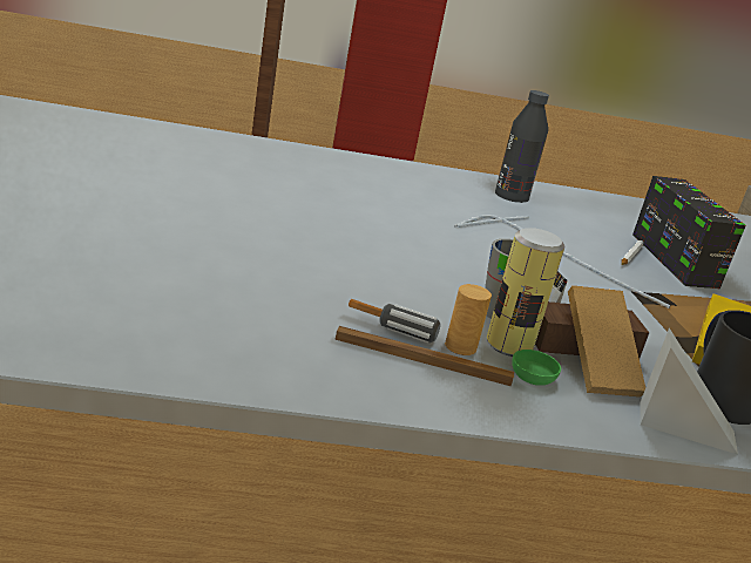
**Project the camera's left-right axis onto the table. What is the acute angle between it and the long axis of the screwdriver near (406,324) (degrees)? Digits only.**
20

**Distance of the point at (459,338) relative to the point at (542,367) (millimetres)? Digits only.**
95

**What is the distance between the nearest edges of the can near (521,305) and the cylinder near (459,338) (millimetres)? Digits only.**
16

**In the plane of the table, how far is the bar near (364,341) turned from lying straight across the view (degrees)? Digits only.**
12

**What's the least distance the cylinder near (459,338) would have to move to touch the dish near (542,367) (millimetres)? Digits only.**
40

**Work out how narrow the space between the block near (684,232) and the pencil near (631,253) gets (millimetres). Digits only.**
7

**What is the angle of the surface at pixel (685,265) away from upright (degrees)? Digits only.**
1

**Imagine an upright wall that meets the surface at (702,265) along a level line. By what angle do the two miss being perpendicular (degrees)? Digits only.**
90

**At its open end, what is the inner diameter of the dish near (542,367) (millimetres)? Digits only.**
48

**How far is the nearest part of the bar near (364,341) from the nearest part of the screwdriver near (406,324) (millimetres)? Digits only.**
22

